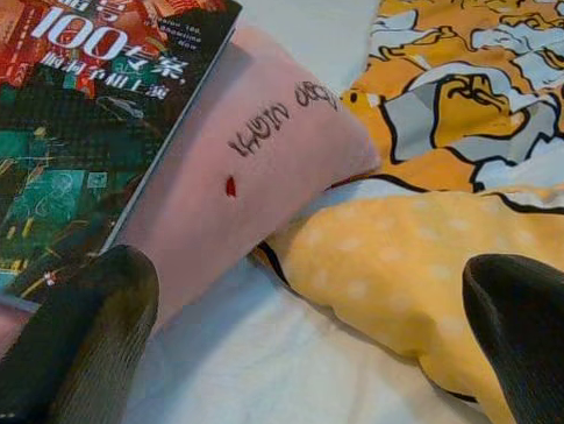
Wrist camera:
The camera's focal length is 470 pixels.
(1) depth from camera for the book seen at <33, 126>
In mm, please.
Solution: It's 202 mm away.
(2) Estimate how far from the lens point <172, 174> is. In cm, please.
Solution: The depth is 22.4 cm.
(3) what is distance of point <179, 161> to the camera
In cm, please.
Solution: Looks like 22.7 cm.
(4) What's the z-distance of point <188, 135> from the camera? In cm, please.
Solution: Maybe 23.4 cm.
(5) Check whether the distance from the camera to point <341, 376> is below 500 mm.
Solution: Yep
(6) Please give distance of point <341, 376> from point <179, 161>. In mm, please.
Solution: Somewhere around 134 mm.
